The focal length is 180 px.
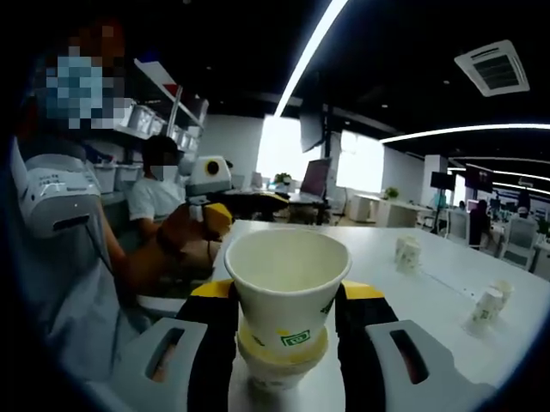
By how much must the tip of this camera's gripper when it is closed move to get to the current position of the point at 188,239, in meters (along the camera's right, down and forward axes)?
(-0.199, 0.021, 0.194)

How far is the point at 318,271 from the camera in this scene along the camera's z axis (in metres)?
0.12

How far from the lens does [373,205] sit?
15.458ft

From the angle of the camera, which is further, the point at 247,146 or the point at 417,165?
the point at 417,165

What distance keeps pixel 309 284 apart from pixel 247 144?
5.04 meters

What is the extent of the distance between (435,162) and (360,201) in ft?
11.29

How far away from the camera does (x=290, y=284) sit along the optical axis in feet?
0.43

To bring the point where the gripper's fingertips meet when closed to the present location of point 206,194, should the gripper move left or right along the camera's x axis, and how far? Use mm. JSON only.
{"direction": "left", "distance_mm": 135}

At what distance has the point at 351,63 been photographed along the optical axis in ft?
6.93

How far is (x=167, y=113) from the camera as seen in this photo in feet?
6.57

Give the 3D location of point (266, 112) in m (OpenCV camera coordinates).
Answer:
(-0.465, -2.509, 4.719)

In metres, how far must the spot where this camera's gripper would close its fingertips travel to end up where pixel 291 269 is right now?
0.006

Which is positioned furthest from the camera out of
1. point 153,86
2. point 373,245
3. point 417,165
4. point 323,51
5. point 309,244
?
point 417,165

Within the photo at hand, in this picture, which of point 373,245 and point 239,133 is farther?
point 239,133

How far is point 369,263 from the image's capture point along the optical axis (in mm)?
468

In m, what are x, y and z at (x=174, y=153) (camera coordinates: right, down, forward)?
(-0.676, -0.293, 0.955)

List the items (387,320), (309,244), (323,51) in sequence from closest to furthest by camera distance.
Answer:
(387,320)
(309,244)
(323,51)

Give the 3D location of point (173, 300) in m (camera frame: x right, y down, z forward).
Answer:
(-0.299, 0.273, 0.372)

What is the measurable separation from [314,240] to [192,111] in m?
3.63

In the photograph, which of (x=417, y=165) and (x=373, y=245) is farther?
(x=417, y=165)

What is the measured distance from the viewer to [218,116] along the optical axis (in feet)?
14.93

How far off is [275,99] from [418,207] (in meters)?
4.14

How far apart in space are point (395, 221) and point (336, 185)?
216.6 centimetres

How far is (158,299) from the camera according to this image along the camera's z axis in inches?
13.97

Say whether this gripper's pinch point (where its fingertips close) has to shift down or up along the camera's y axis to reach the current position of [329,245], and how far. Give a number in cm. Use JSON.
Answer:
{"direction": "up", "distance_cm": 2.5}

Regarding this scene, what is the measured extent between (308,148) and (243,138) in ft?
13.52

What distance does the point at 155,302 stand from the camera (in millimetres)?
340
